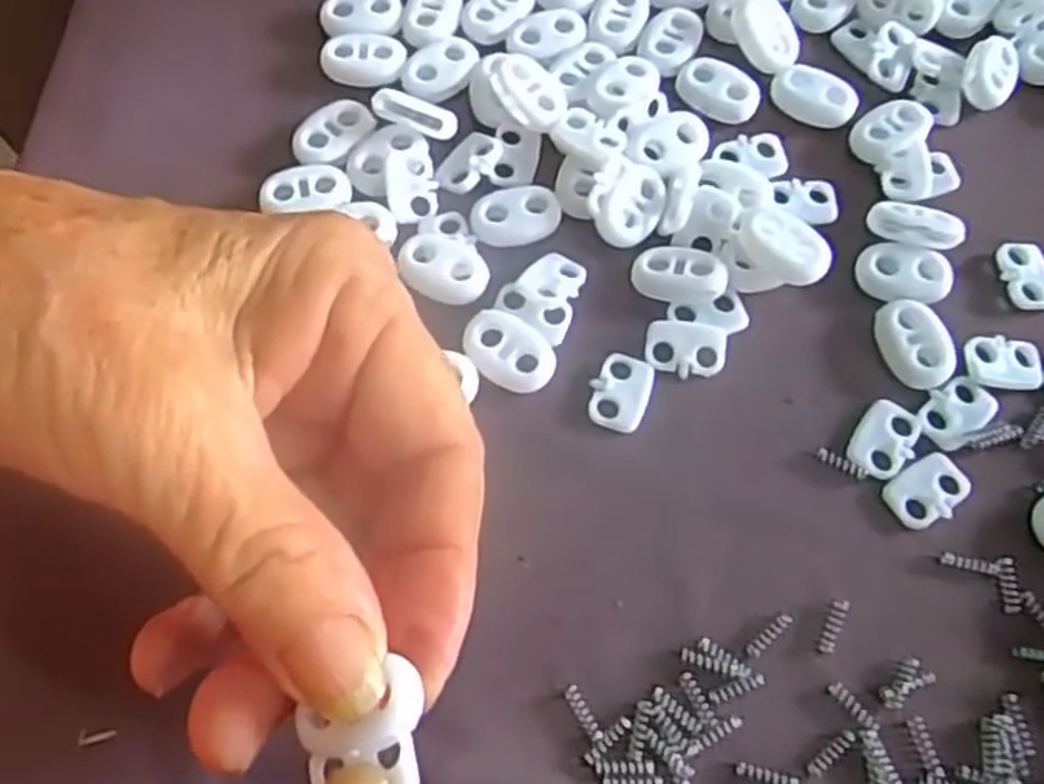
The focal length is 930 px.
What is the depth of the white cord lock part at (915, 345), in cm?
21.6
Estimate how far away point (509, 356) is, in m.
0.21
